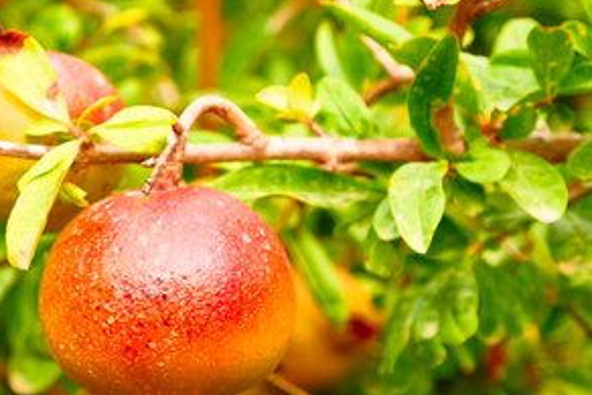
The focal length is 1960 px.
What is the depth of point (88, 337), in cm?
49.5
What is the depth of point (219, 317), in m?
0.493
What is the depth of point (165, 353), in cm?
49.2
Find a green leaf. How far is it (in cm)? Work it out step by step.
Location: (297, 185)
Edges: (217, 179), (376, 191)
Size in the image = sqrt((376 - 217)**2 + (191 - 179)**2) = 159 px
True size ~ 4.6 cm
Distance from the camera = focal length * true size / size in the image = 1960 * 4.6 / 159 = 56.7 cm
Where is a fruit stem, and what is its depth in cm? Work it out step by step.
Location: (185, 124)
Edges: (142, 187), (242, 110)
Size in the image = sqrt((242 - 142)**2 + (187 - 110)**2) = 126 px
True size ~ 3.3 cm
Distance from the camera = focal length * true size / size in the image = 1960 * 3.3 / 126 = 51.3 cm
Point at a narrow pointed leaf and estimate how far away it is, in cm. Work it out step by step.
Location: (37, 203)
Edges: (11, 262), (65, 142)
Size in the image = sqrt((65 - 11)**2 + (262 - 142)**2) = 132 px
True size ~ 3.3 cm
Distance from the camera = focal length * true size / size in the image = 1960 * 3.3 / 132 = 49.0 cm
